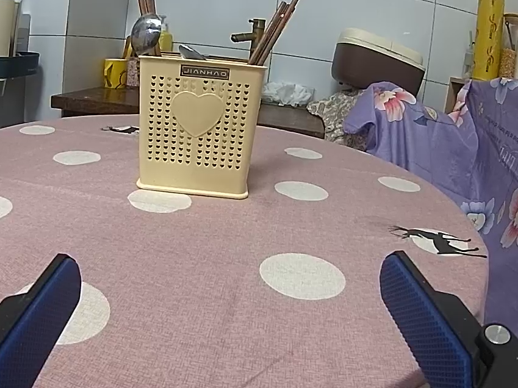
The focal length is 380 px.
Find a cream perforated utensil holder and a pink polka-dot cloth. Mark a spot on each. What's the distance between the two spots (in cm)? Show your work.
Cream perforated utensil holder: at (199, 108), depth ~ 41.0 cm
Pink polka-dot cloth: at (230, 375), depth ~ 18.2 cm
Gap in the image plane ~ 17.3 cm
Depth gap = 41.0 - 18.2 = 22.8 cm
Total distance = sqrt(gap in the image plane**2 + depth gap**2) = sqrt(17.3**2 + 22.8**2) = 28.6 cm
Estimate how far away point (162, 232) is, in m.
0.34
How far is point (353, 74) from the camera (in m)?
1.10
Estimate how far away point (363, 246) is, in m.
0.35
